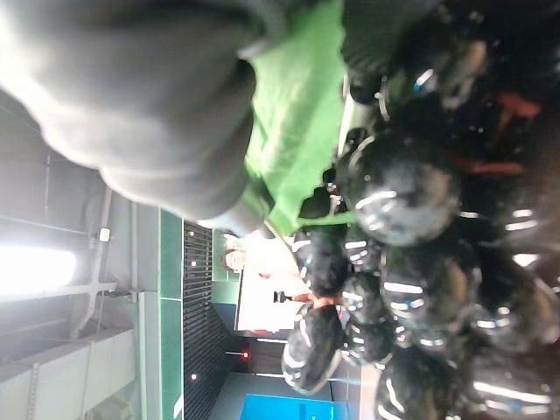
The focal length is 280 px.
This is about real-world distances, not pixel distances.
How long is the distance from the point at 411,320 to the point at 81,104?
84 millimetres

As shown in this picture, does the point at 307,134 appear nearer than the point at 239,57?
No

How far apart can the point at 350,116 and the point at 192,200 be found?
0.06 metres

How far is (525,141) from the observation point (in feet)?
0.22

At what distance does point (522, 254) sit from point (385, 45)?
0.206 ft

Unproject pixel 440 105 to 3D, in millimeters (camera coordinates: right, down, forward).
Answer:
(42, -29, 68)

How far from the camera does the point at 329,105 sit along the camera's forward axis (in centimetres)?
8.7

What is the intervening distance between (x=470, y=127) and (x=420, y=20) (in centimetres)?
2.9

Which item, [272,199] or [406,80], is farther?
[272,199]

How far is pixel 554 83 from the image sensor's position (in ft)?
0.20

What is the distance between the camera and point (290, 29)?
7.0cm

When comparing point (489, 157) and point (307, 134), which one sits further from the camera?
point (307, 134)

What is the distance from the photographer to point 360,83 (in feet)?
0.26

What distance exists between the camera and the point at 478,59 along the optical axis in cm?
6.3

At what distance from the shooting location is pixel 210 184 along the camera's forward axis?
0.07 meters

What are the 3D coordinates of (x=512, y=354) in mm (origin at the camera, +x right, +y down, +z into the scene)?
(63, 34, 71)

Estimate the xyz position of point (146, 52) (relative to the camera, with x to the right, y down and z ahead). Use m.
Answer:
(-0.018, -0.025, 0.041)

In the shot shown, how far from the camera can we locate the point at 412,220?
6.3cm

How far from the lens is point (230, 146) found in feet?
0.20

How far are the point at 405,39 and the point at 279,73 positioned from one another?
0.111 feet

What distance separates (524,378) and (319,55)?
0.10 m
